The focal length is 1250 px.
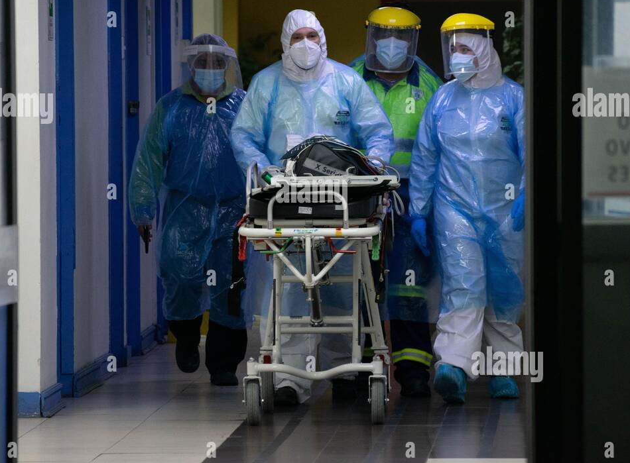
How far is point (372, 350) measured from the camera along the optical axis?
536cm

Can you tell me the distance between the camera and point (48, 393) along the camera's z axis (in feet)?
16.4

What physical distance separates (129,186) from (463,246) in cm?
159

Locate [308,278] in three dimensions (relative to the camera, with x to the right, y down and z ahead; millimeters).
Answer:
(-23, 172, 4560)

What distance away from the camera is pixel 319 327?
16.0 ft

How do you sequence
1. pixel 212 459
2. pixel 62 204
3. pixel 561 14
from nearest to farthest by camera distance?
1. pixel 561 14
2. pixel 212 459
3. pixel 62 204

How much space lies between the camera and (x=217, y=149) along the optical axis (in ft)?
18.3

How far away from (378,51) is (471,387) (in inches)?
61.5

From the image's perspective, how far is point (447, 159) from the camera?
5230 millimetres

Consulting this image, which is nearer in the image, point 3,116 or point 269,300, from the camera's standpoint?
point 3,116

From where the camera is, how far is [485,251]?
17.1ft

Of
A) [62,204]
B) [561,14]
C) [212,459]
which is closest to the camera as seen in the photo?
[561,14]

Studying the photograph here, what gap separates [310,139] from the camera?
4.90 meters

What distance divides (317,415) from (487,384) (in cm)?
105

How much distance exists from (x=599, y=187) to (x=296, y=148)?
2.29 metres

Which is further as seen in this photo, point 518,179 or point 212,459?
point 518,179

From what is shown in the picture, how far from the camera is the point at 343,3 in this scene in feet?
36.6

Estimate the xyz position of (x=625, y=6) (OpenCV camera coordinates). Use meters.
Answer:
(0.69, -0.50, 2.79)

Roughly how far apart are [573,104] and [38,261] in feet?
9.02

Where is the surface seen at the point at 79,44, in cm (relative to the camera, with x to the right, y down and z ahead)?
(-101, -81, 539)

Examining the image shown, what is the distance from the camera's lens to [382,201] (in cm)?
490

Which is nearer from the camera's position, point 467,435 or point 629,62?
point 629,62

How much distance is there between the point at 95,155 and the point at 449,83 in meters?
1.64
